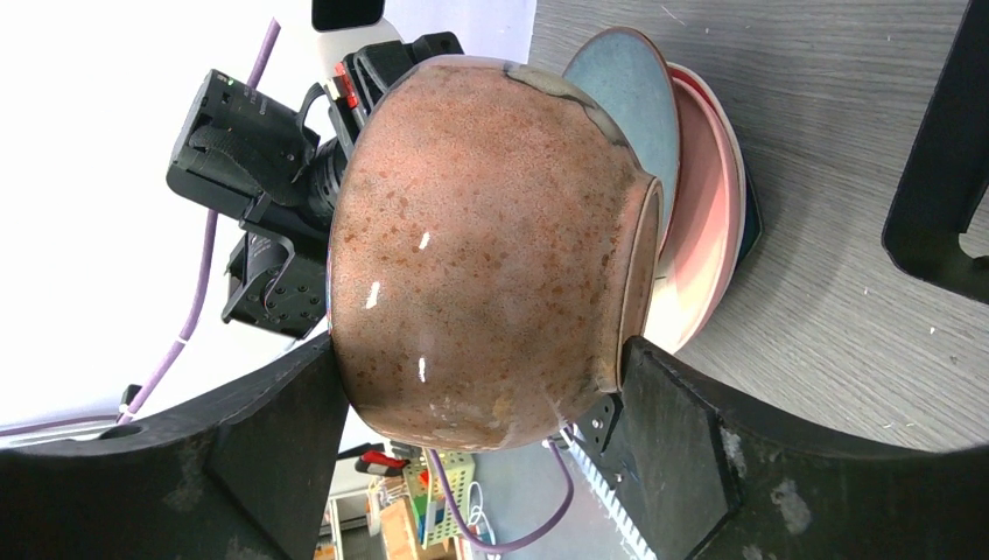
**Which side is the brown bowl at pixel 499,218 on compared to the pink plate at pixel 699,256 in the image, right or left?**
left

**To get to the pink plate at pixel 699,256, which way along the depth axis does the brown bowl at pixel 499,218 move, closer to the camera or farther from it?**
farther

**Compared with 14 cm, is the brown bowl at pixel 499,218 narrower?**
yep

